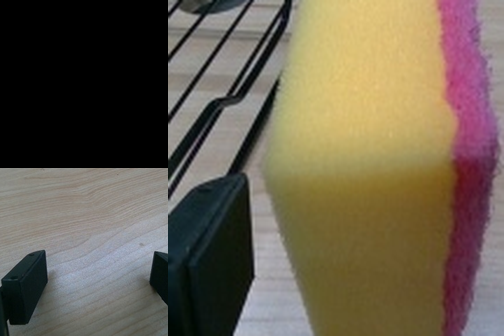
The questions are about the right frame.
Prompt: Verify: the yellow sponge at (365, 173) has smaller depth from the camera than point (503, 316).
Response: yes

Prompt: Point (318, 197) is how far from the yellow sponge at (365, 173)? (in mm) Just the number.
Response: 7

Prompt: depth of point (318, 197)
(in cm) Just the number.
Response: 6.5

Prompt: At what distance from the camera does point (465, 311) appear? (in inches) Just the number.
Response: 3.5

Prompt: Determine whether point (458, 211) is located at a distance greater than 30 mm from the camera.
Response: yes

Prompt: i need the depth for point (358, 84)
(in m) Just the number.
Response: 0.070

